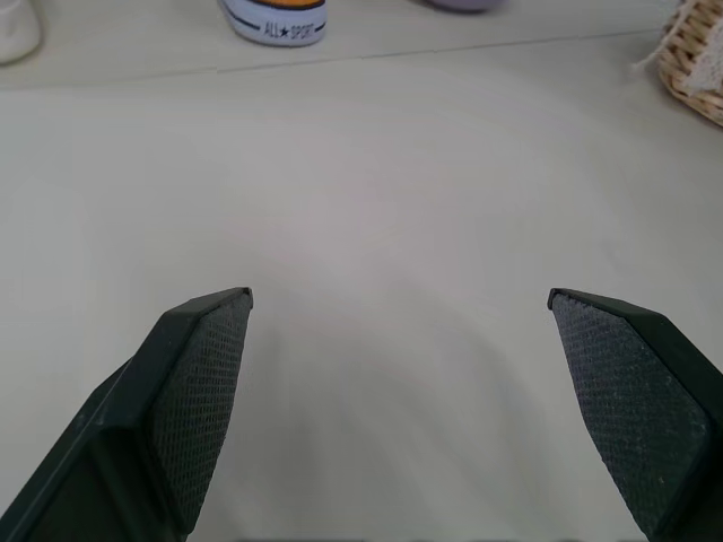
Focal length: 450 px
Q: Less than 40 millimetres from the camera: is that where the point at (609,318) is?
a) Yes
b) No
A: b)
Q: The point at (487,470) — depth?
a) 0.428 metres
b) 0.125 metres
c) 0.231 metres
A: b)
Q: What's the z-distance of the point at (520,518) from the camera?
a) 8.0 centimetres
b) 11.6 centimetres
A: b)
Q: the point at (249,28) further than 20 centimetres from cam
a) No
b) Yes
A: b)
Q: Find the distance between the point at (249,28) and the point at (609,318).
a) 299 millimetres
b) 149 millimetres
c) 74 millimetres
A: a)
